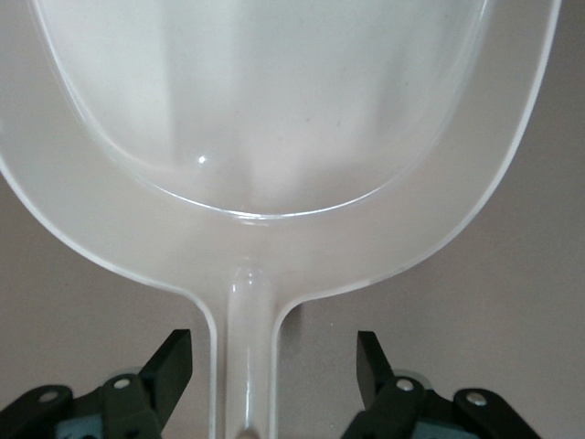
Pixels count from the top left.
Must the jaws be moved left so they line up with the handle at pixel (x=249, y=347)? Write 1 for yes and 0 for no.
1
